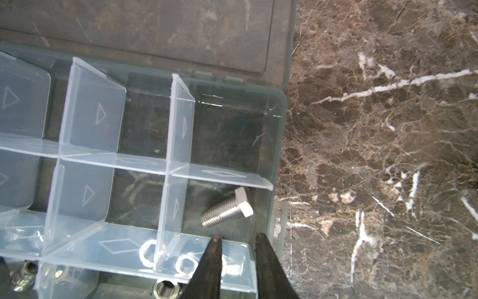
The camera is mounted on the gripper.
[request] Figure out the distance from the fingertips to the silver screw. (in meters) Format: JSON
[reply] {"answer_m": 0.058}
